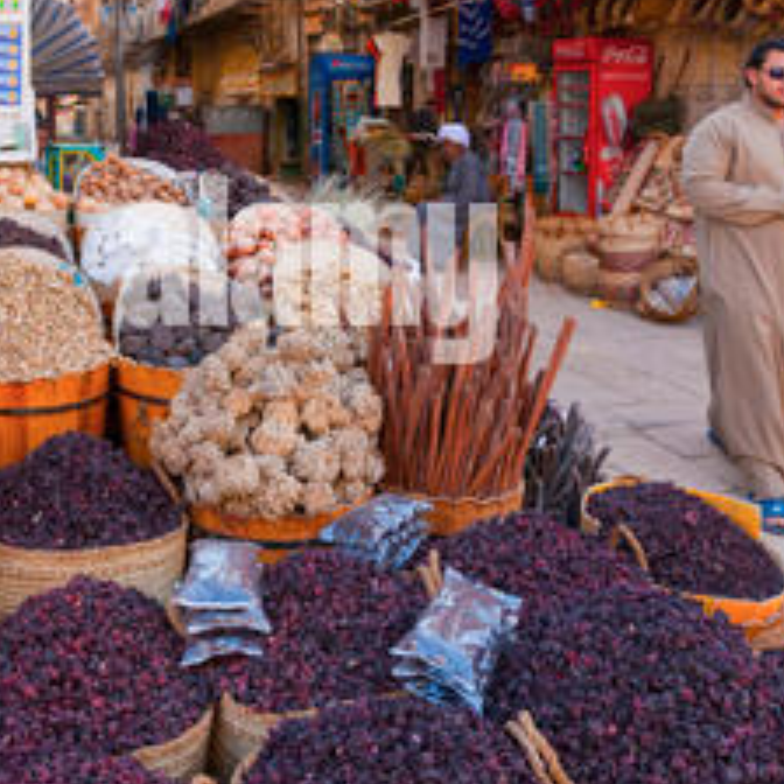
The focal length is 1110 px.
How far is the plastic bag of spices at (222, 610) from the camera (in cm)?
214.5
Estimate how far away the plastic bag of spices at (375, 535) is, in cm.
256.1
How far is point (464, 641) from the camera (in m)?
2.016
